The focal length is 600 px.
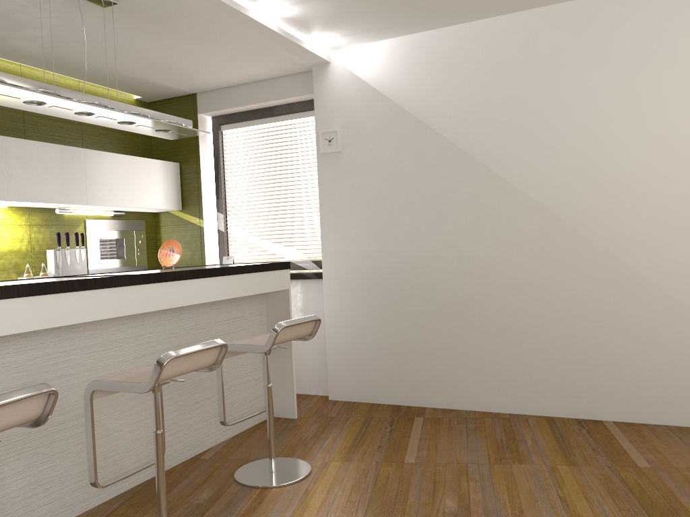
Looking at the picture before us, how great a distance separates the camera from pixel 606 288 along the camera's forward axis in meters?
3.88

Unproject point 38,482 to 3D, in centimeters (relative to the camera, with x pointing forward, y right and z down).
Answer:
(267, -137, 100)

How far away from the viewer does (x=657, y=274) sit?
3745 millimetres

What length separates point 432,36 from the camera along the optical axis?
4.31 meters

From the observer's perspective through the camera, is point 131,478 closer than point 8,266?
Yes

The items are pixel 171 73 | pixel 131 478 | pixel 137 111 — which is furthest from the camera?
pixel 171 73

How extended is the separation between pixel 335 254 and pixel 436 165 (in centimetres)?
105

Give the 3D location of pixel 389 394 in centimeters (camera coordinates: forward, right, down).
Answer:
(456, 34, 104)

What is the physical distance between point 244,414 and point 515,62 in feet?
9.94

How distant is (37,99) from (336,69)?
94.8 inches

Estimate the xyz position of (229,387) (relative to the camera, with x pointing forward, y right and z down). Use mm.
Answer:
(3950, -764, 853)

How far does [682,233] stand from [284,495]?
9.23ft

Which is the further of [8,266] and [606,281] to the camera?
[8,266]

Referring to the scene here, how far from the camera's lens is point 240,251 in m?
5.48

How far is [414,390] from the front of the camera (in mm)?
4471

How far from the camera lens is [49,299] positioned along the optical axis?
253 cm

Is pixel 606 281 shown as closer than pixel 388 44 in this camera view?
Yes

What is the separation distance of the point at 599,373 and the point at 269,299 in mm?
2306

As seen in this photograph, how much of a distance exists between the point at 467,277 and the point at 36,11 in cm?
319

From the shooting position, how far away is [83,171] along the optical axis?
177 inches

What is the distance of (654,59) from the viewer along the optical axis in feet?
12.2

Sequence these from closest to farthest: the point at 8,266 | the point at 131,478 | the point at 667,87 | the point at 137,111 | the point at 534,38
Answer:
the point at 131,478, the point at 137,111, the point at 667,87, the point at 534,38, the point at 8,266

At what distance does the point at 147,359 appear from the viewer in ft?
10.8
